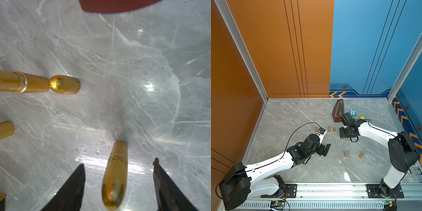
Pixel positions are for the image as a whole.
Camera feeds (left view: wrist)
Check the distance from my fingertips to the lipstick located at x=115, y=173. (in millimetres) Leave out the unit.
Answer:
10
